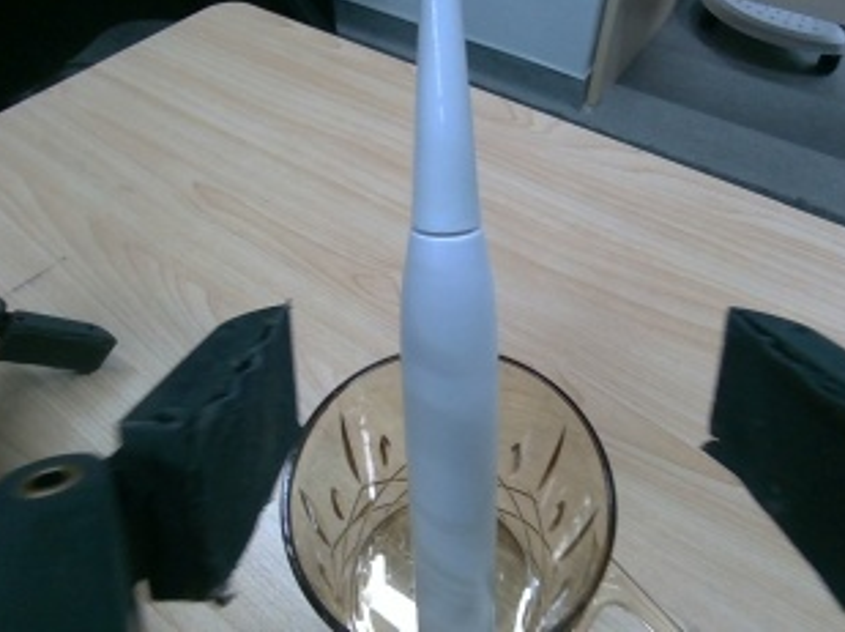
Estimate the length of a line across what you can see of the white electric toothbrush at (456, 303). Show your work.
Real span: about 2.0 cm
Opposite edges: (403, 303), (493, 303)
Span in the image = 493 - 403 = 90 px
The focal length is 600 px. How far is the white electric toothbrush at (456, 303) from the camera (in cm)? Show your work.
Distance = focal length * real span / span in the image = 600 * 2.0 / 90 = 13.3 cm
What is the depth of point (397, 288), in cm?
30.2
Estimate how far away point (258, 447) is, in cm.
7.8
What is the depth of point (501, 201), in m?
0.345
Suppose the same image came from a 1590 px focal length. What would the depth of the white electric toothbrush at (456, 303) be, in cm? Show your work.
Distance = focal length * real span / span in the image = 1590 * 2.0 / 90 = 35.3 cm
